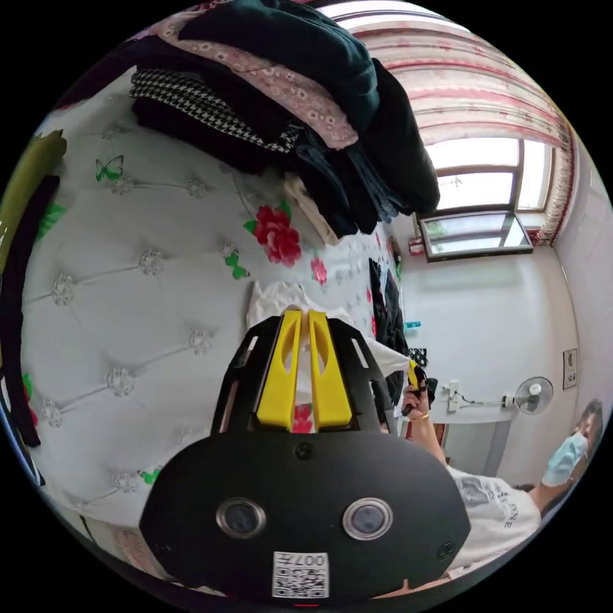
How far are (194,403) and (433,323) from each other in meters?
2.914

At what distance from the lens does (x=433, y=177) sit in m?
0.336

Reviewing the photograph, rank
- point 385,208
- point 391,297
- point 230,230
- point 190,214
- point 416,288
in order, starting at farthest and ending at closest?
point 416,288 → point 391,297 → point 385,208 → point 230,230 → point 190,214

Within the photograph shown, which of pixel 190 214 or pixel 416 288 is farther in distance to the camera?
pixel 416 288

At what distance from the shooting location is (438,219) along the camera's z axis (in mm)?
2199

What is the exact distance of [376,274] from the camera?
120.8cm

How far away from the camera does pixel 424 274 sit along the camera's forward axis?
2576mm

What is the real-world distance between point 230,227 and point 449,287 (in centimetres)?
305.8

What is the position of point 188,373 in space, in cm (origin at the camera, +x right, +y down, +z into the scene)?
(-20.1, 10.3, 24.8)

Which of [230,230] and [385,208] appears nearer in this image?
[230,230]

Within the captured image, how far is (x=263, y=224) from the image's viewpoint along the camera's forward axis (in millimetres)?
419

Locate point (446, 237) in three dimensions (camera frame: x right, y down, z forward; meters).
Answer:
(2.244, -1.202, 2.260)

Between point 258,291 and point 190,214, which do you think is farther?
point 258,291

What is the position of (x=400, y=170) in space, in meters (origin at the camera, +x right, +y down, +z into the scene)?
(0.231, -0.358, 0.334)

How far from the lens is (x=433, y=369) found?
209.7 cm

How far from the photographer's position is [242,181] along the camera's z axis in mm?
365

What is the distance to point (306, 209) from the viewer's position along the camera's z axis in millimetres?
553

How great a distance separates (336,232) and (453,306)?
2618 millimetres

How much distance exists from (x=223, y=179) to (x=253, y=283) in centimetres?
26.0

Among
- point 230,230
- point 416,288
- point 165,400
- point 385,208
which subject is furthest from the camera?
point 416,288

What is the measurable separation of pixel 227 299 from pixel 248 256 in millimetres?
114

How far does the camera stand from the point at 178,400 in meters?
0.224

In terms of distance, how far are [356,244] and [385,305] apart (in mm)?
541
